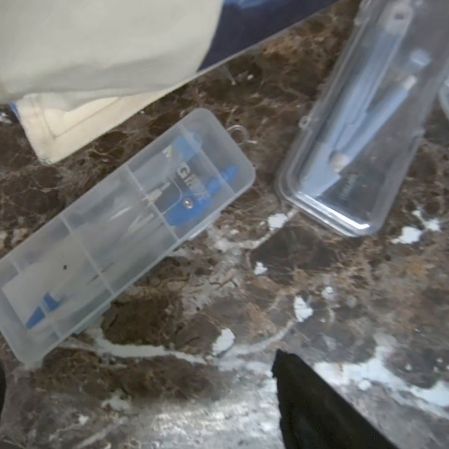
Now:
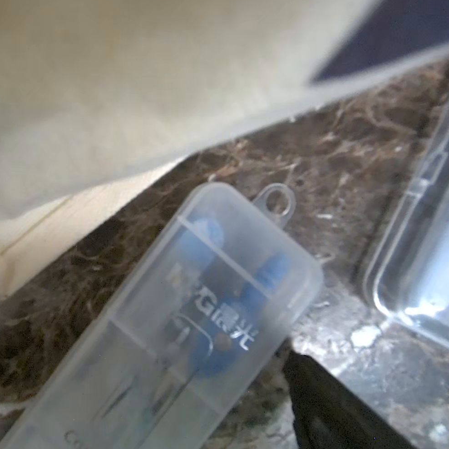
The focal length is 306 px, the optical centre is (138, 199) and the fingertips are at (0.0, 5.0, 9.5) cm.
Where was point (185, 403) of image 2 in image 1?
[158, 229]
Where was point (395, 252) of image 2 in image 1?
[297, 162]
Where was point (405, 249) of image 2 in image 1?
[304, 160]
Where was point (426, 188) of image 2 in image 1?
[314, 123]
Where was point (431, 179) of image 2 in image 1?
[317, 118]
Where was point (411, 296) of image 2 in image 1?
[300, 183]
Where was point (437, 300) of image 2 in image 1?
[317, 188]
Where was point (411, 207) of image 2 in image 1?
[307, 136]
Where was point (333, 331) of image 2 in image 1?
[256, 214]
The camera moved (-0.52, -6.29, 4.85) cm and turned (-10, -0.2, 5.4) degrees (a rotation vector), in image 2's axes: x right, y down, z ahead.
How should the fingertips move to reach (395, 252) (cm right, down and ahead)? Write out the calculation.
Same point in image 1: (297, 162)
Lens distortion: small
Without the rotation = (297, 162) rotated by (10, 0.2, -5.4) degrees = (298, 90)
Shift in y = 90 - 252 = -162 px
Pixels from centre = 90 - 199 = -109 px
Depth = (focal length * move down - pixels from centre * move ahead) / shift = (306 * (-6.29) - (-109) * 4.85) / (-162) = (-1924.74 - (-528.65)) / (-162) = -1396.09 / (-162) = 8.6 cm
Right of the camera = (x - centre x) * depth / focal length = (395 - 138) * 8.6 / 306 = 7.2 cm
Down from the camera = (y - centre y) * depth / focal length = (252 - 199) * 8.6 / 306 = 1.5 cm
Offset = (right, down, depth) - fingertips = (7.2, 1.5, 8.6) - (0.0, 5.0, 9.5) = (7.2, -3.5, -0.9) cm
Would closing now pinch that exact spot? no
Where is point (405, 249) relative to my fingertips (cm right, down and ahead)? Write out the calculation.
Same point in image 1: (304, 160)
Lens distortion: small
Without the rotation = (304, 160) rotated by (10, 0.2, -5.4) degrees = (305, 87)
Shift in y = 87 - 249 = -162 px
Pixels from centre = 87 - 199 = -112 px
Depth = (focal length * move down - pixels from centre * move ahead) / shift = (306 * (-6.29) - (-112) * 4.85) / (-162) = (-1924.74 - (-543.2)) / (-162) = -1381.54 / (-162) = 8.5 cm
Right of the camera = (x - centre x) * depth / focal length = (405 - 138) * 8.5 / 306 = 7.4 cm
Down from the camera = (y - centre y) * depth / focal length = (249 - 199) * 8.5 / 306 = 1.4 cm
Offset = (right, down, depth) - fingertips = (7.4, 1.4, 8.5) - (0.0, 5.0, 9.5) = (7.4, -3.6, -1.0) cm
Would closing now pinch that exact spot? no
